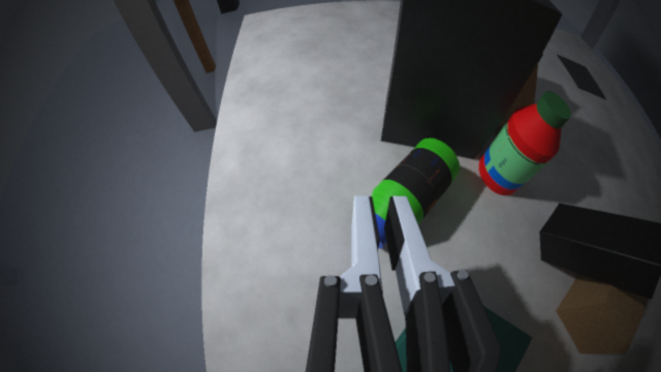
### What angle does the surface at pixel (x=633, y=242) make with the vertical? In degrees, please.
38°

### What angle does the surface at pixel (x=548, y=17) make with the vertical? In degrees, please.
0°

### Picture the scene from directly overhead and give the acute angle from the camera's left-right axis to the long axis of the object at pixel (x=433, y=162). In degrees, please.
44°

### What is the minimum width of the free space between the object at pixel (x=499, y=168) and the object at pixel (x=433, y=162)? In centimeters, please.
4 cm

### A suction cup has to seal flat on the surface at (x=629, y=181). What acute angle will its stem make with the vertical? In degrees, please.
0°

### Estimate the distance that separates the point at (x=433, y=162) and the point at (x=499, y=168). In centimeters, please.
8 cm

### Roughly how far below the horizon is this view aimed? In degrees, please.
63°

